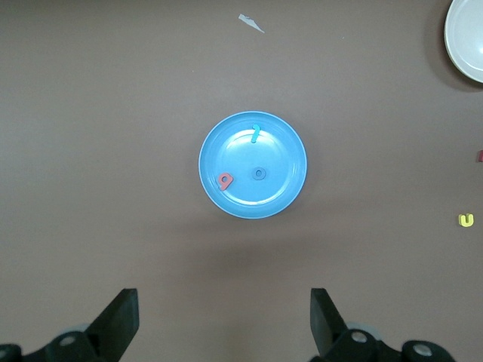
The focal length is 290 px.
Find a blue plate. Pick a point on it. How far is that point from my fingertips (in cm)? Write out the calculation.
Where the fingertips would meet: at (225, 294), depth ~ 16.4 cm
Blue plate: at (252, 164), depth ~ 55.3 cm
Forward = object depth - fingertip depth = 55.3 - 16.4 = 38.9 cm
Right of the fingertips ~ 2.6 cm
Down from the fingertips ~ -10.0 cm
Total distance = sqrt(forward**2 + right**2 + down**2) = sqrt(38.9**2 + 2.6**2 + (-10.0)**2) = 40.2 cm
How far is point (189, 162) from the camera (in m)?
0.562
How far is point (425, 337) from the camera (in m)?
0.593
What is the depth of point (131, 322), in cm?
14.2
